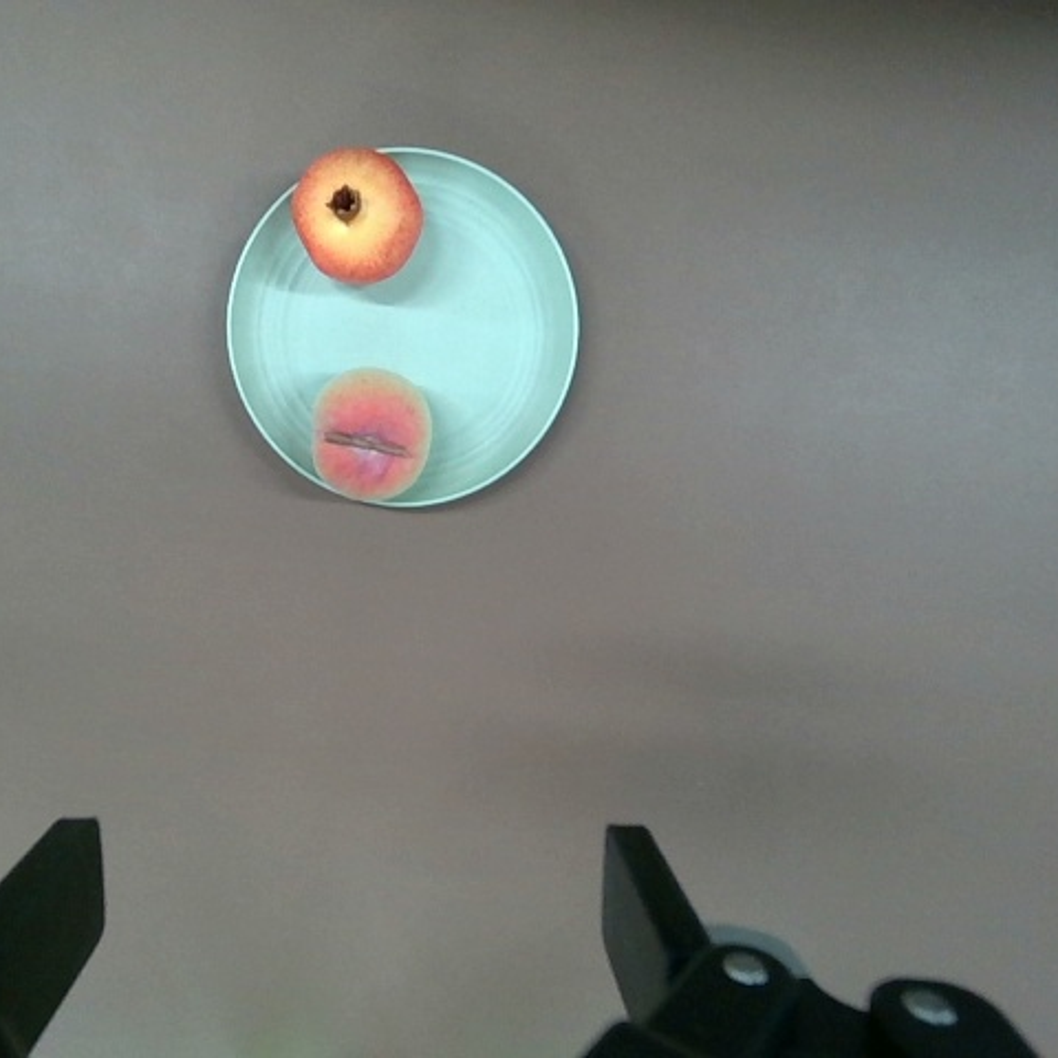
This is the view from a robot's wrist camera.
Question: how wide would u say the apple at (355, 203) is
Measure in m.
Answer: 0.070

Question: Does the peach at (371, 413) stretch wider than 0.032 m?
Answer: Yep.

